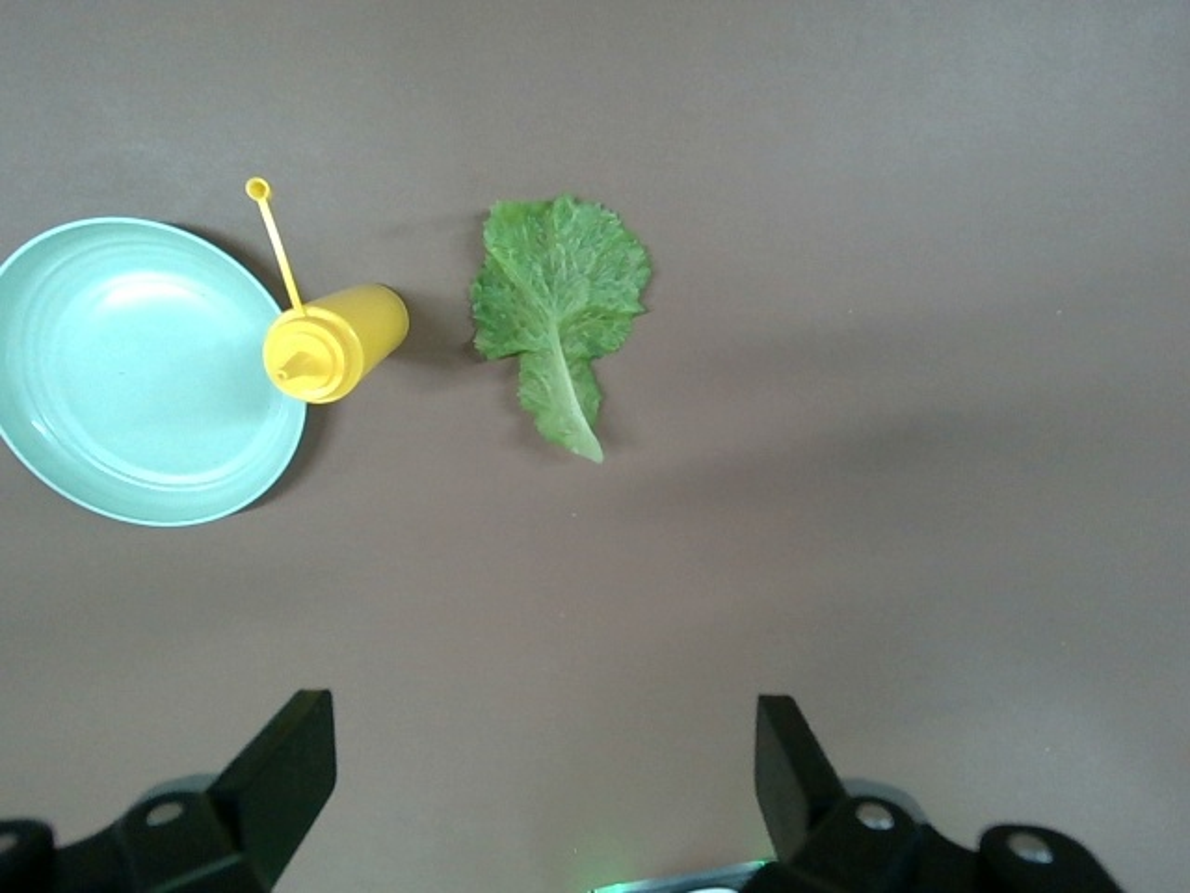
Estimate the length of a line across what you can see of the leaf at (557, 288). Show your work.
Physical size ~ 13.9 cm
Edge pixels: (524, 407), (583, 201)
Apparent size = sqrt((583 - 524)**2 + (407 - 201)**2) = 214 px
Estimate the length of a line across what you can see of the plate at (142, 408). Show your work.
Physical size ~ 19.7 cm
Edge pixels: (152, 222), (152, 525)
Apparent size = 525 - 222 = 303 px
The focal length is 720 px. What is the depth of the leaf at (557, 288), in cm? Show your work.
Distance = focal length * physical size / apparent size = 720 * 13.9 / 214 = 46.8 cm
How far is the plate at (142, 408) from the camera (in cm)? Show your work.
Distance = focal length * physical size / apparent size = 720 * 19.7 / 303 = 46.8 cm
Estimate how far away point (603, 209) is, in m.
0.468
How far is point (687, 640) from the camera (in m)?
0.568
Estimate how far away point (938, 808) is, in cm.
64.0
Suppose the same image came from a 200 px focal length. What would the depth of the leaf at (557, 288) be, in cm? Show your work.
Distance = focal length * physical size / apparent size = 200 * 13.9 / 214 = 13.0 cm
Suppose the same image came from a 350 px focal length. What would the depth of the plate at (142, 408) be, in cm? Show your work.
Distance = focal length * physical size / apparent size = 350 * 19.7 / 303 = 22.8 cm
